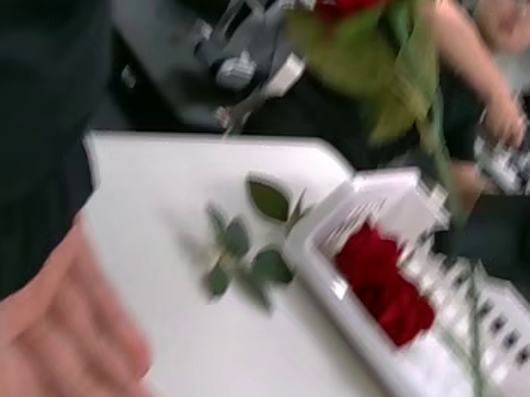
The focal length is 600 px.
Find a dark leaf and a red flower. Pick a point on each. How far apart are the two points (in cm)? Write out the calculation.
Dark leaf: at (274, 201), depth ~ 70.7 cm
Red flower: at (372, 266), depth ~ 65.1 cm
Offset in the image plane ~ 12.9 cm
Depth offset = 70.7 - 65.1 = 5.6 cm
Total distance = sqrt(offset in the image plane**2 + depth offset**2) = sqrt(12.9**2 + 5.6**2) = 14.1 cm
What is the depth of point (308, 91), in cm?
139.8
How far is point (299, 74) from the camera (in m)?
1.41
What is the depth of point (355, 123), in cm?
135.9
